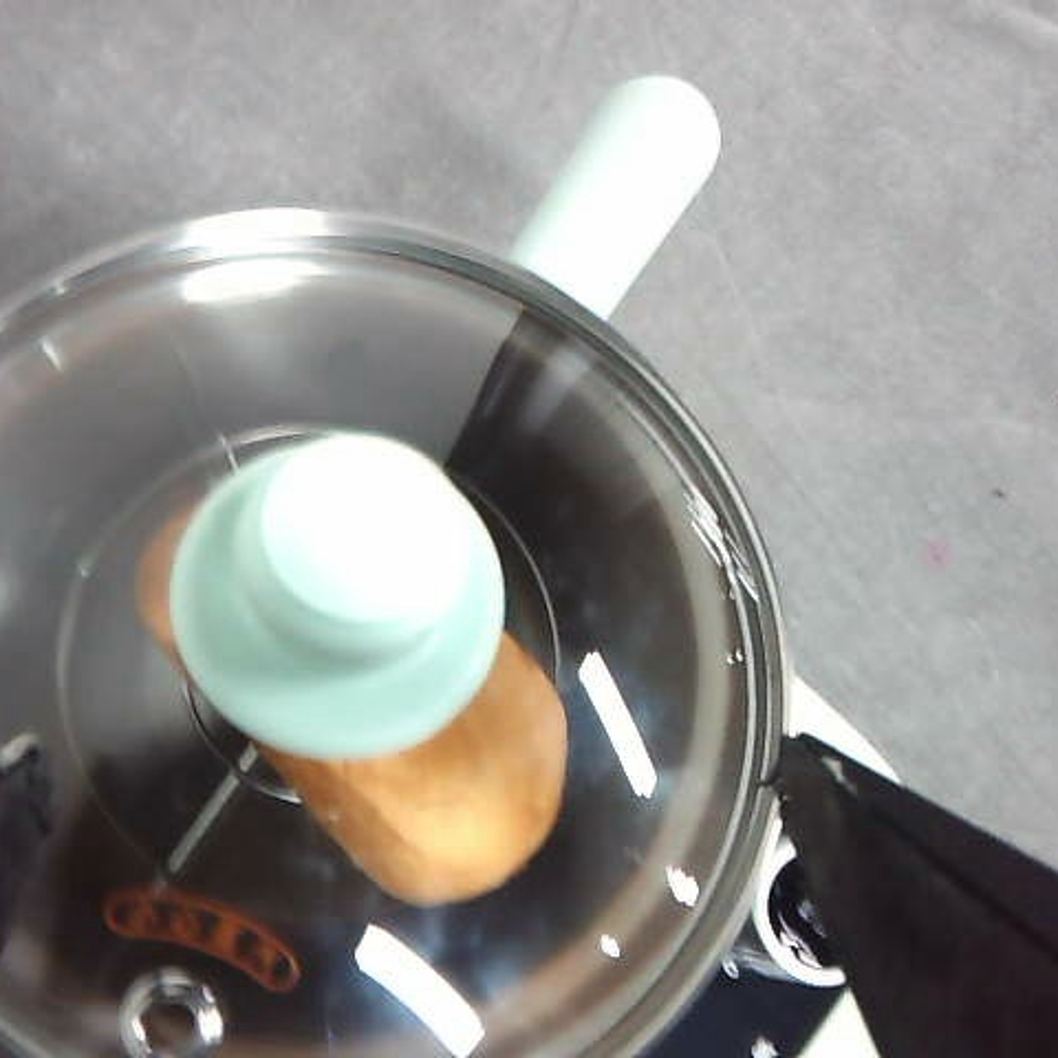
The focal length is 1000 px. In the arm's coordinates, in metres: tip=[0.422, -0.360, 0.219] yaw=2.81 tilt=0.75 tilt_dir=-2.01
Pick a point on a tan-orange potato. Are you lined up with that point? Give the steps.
Tan-orange potato: pixel (444, 772)
Going straight down, the gripper lands at: (395, 813)
Offset right in the image ≈ 0.008 m
Offset up in the image ≈ 0.007 m
Image right, in the arm's axes = (cos(yaw), sin(yaw)) = (cos(2.81), sin(2.81)) = (-0.946, 0.326)
Image up, in the arm's axes = (-sin(yaw), cos(yaw)) = (-0.326, -0.946)
Move = offset right · image right + offset up · image up = 0.008 · (-0.946, 0.326) + 0.007 · (-0.326, -0.946) = (-0.010, -0.004) m
New position = tip + move = (0.422, -0.360) + (-0.010, -0.004) = (0.412, -0.364) m
Length of the move = √((-0.010)² + (-0.004)²) = 0.011 m
Lined up (within 0.02 m)? 0.011 < 0.02, so yes
